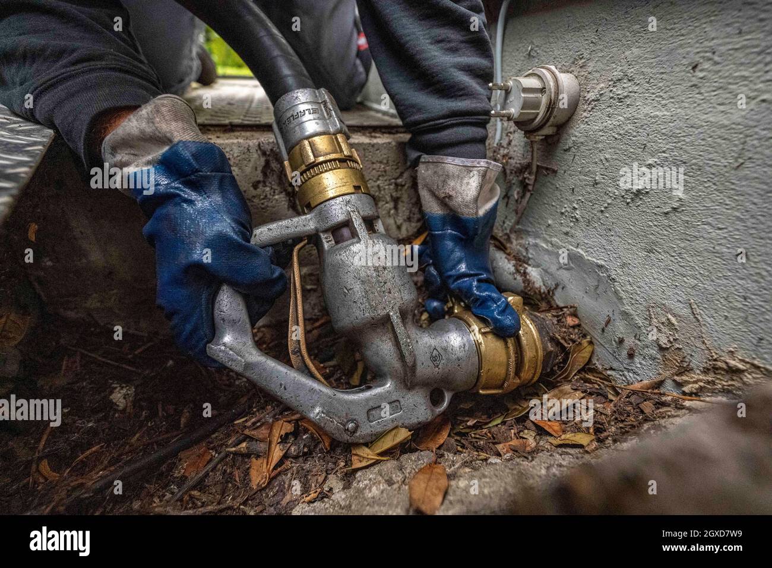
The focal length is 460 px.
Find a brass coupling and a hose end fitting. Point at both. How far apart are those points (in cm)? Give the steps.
Brass coupling: pixel (504, 351), depth ≈ 46.3 cm
Hose end fitting: pixel (316, 148), depth ≈ 46.3 cm
Offset across the image ≈ 27.6 cm
Depth offset = 46.3 - 46.3 = 0.0 cm
Straight-line distance = √(offset across the image² + depth offset²) = √(27.6² + 0.0²) = 27.6 cm
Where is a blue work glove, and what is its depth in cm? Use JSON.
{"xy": [190, 220], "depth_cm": 41.4}
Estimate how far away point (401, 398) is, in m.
0.44
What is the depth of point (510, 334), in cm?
46.2
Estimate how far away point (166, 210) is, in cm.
41.6
